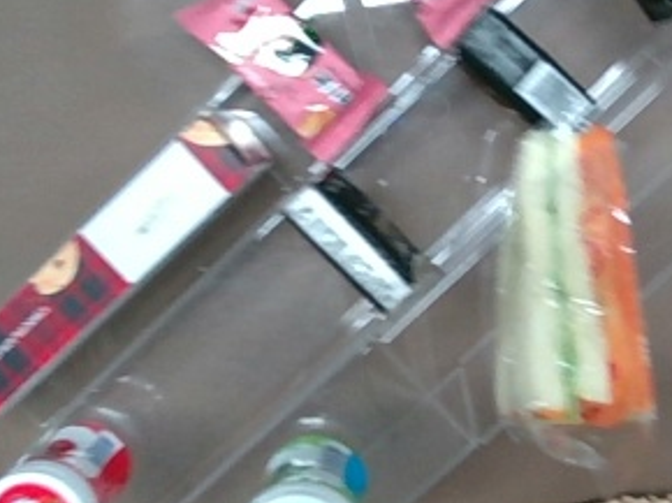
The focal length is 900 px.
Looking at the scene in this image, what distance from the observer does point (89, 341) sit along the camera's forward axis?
0.605m

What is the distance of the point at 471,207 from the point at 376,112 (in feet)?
0.284

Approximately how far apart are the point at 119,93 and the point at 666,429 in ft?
1.394

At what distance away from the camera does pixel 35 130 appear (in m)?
0.600

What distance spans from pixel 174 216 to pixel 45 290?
83 millimetres

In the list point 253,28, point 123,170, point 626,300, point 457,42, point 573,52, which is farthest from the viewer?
point 123,170

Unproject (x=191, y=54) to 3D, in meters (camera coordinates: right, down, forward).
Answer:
(-0.092, -0.126, 0.584)

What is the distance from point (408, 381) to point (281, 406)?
0.287 ft

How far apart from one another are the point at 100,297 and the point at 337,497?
189mm

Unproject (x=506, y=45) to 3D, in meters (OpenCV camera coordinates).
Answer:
(0.082, -0.099, 0.427)

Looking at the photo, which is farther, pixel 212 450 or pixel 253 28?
pixel 212 450

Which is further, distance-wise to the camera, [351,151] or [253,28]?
[351,151]

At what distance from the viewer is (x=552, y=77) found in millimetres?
428

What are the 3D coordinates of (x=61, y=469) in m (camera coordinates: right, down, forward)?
(-0.137, 0.110, 0.457)

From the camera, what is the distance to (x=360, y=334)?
0.590m

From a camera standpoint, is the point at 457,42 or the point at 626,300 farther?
the point at 457,42

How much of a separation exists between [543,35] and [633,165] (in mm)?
101

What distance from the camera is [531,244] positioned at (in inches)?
15.01

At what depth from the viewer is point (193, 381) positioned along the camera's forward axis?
609 millimetres

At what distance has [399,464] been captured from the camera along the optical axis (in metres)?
0.602

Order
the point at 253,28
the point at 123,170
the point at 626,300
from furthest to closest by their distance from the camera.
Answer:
the point at 123,170 > the point at 253,28 > the point at 626,300

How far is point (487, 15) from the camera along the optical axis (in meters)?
0.425

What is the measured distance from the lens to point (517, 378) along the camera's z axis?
0.358 metres
